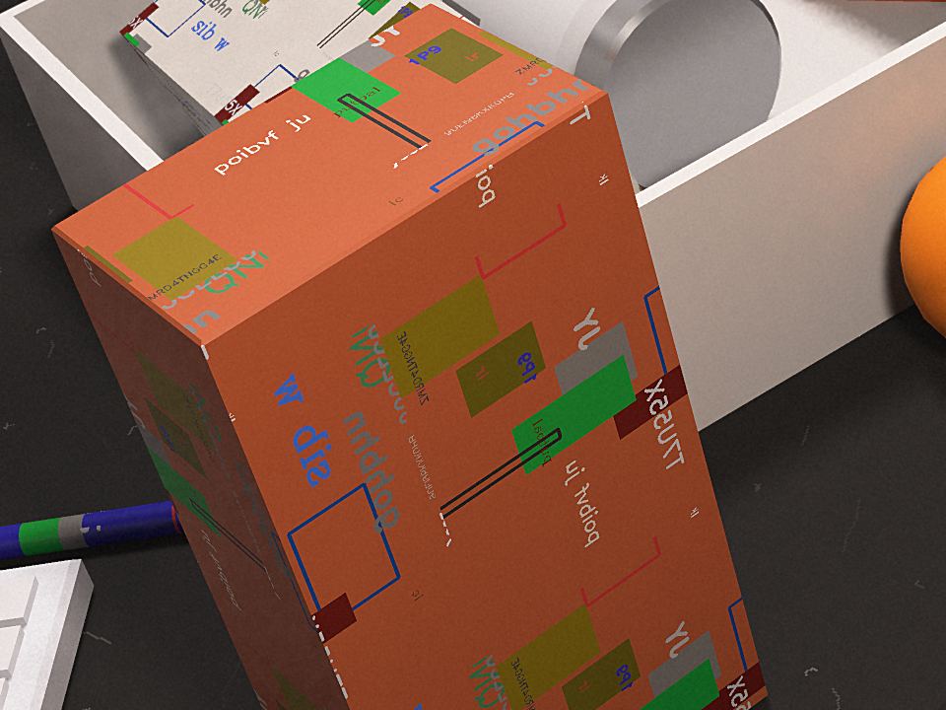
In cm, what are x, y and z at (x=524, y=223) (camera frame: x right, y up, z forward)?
(1.0, 2.6, 49.0)

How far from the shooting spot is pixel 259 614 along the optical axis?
21.07 inches

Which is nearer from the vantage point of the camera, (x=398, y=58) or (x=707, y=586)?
(x=398, y=58)

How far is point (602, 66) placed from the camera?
714 millimetres

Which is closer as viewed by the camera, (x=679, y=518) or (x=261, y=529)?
(x=261, y=529)

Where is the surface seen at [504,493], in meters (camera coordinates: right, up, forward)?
(0.006, -0.028, 0.515)

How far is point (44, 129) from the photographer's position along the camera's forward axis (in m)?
0.822

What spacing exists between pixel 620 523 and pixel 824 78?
0.287 metres

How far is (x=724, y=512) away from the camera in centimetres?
64.5

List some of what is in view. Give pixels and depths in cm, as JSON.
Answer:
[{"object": "box", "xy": [423, 391], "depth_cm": 49.2}]

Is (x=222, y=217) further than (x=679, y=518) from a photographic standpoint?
No

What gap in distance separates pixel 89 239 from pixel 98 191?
0.991 feet

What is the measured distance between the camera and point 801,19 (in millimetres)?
817

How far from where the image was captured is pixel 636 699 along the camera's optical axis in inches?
22.19

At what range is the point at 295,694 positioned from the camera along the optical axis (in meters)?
0.549

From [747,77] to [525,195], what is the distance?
0.876 feet

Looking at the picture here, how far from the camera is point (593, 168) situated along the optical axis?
49.4cm
